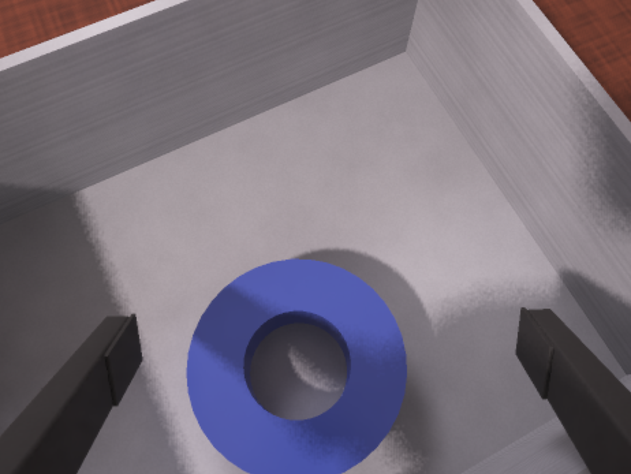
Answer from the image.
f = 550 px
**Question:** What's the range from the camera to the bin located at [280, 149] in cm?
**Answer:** 21.1 centimeters

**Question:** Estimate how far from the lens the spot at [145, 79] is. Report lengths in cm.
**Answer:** 17.0 centimeters

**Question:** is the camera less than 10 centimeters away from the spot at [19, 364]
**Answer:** No

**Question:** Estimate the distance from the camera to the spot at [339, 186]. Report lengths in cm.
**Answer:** 20.6 centimeters

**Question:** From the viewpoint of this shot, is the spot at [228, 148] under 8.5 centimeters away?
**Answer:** No

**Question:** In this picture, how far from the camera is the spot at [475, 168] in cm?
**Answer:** 20.9 centimeters

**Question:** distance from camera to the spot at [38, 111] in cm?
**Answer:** 16.1 centimeters

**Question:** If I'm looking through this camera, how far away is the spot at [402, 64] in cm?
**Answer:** 22.5 centimeters

